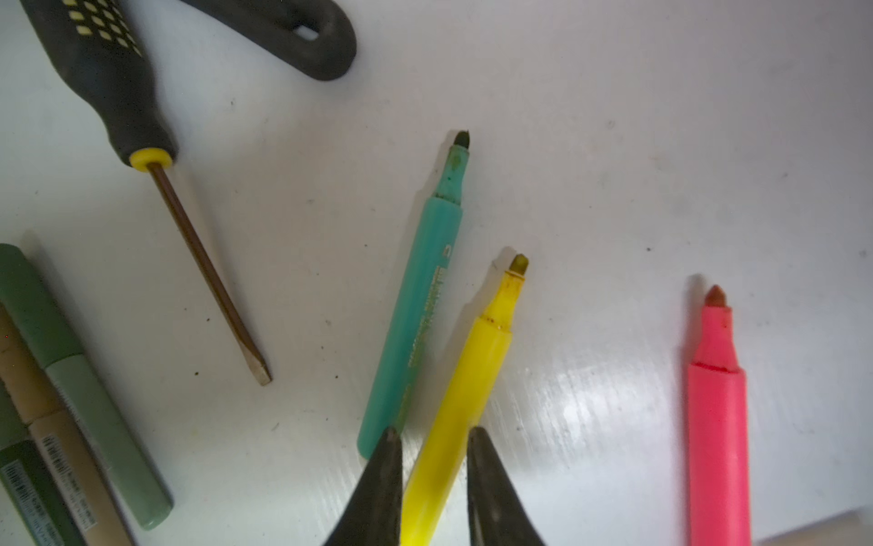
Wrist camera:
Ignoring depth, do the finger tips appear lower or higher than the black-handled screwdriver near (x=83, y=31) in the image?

lower

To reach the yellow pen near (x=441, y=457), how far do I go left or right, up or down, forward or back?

3 millimetres to the right, then 19 millimetres down, then 10 millimetres forward

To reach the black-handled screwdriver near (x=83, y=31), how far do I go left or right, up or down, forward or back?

129 millimetres to the left, then 112 millimetres up, then 78 millimetres forward

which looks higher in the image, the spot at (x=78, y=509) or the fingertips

the fingertips

